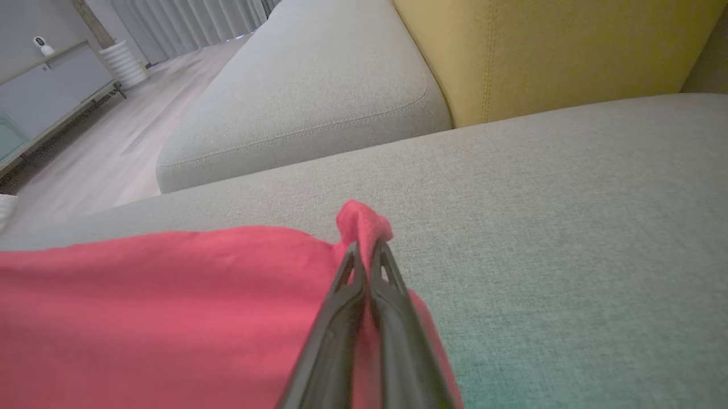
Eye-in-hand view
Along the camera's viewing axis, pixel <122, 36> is 282.8 cm out.
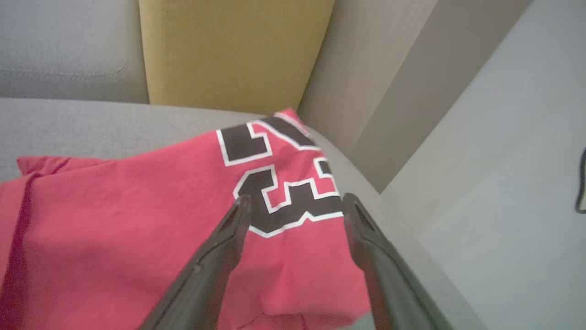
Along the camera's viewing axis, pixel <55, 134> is 19.4 cm out.
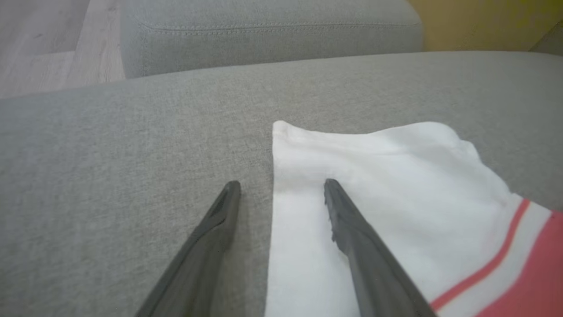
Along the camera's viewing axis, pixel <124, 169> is 10.8 cm out.
